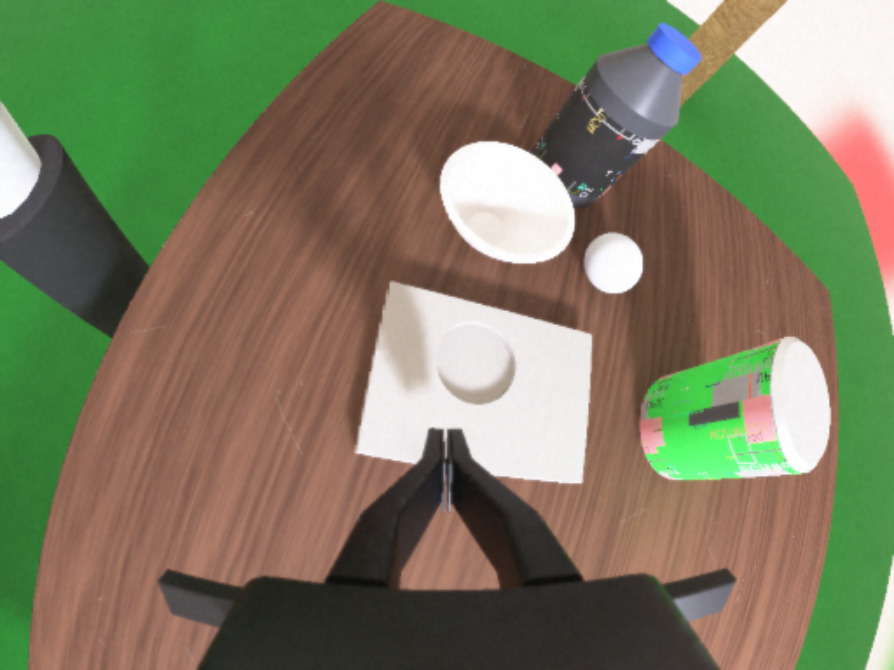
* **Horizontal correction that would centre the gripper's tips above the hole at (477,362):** 52 mm
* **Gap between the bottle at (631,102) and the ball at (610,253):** 34 mm
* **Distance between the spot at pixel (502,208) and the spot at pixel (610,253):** 75 mm
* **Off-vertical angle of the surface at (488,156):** 29°
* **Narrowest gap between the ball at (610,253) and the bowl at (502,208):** 27 mm
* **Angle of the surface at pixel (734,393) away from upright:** 0°
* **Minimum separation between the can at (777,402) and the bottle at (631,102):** 136 mm
